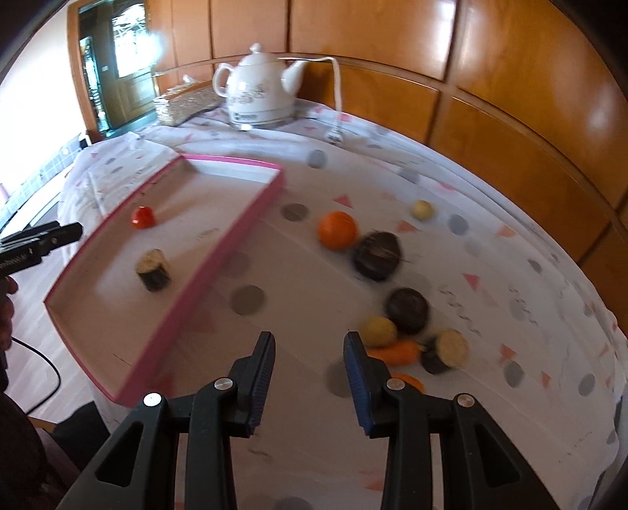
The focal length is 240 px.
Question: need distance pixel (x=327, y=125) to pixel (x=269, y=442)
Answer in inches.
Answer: 21.0

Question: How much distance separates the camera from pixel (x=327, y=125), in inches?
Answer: 17.4

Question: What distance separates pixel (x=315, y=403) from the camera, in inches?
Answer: 6.2

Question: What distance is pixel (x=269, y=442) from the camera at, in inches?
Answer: 5.4

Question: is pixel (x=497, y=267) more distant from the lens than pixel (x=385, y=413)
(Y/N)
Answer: Y

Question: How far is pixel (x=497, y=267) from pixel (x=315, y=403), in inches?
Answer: 11.0

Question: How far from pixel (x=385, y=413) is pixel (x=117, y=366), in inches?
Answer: 8.5

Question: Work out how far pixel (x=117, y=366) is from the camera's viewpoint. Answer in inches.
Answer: 6.0

